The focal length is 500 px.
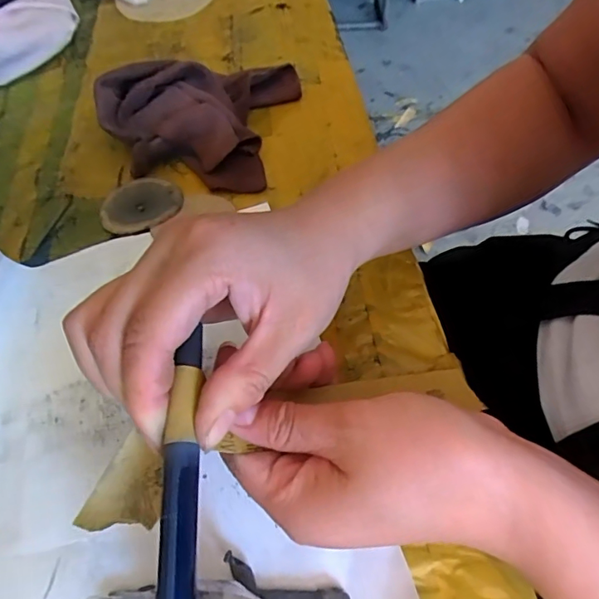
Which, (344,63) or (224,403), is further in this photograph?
(344,63)

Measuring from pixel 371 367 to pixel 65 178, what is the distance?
27.8 cm

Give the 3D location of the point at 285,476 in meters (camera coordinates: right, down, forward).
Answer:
(-0.005, 0.068, 0.191)

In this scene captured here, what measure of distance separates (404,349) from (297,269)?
0.117 m

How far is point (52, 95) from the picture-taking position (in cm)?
44.7

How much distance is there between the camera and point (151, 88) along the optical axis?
38.5 cm

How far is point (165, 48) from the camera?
19.00 inches

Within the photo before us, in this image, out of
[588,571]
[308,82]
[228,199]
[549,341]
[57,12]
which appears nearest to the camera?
[588,571]

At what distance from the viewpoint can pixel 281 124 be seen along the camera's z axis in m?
0.413

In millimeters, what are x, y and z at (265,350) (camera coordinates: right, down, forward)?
(-13, 20, 193)

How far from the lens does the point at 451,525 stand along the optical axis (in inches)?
6.80

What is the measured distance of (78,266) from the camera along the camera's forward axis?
0.334 meters

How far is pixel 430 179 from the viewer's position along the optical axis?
26.1 centimetres

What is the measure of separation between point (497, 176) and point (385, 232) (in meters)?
0.089

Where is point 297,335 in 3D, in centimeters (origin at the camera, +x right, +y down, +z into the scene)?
(-0.1, 1.4, 19.9)

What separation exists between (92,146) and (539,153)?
336 mm

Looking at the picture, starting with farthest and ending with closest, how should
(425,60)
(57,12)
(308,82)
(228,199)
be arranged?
(425,60) > (57,12) > (308,82) > (228,199)

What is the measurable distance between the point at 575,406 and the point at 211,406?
8.78 inches

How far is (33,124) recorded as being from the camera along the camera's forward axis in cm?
42.1

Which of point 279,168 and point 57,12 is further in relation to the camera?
point 57,12

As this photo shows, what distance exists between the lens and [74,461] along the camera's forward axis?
0.262 metres

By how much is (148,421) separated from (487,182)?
0.225 m
